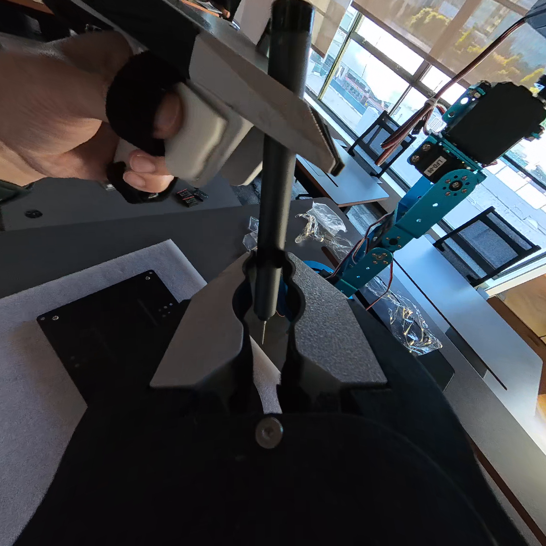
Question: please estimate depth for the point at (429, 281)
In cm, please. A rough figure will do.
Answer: roughly 144 cm

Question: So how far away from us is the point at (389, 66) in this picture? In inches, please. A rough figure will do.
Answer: roughly 115 in

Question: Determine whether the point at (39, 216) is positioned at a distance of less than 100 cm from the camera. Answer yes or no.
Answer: yes

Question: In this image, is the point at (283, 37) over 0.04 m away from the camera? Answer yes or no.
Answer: yes

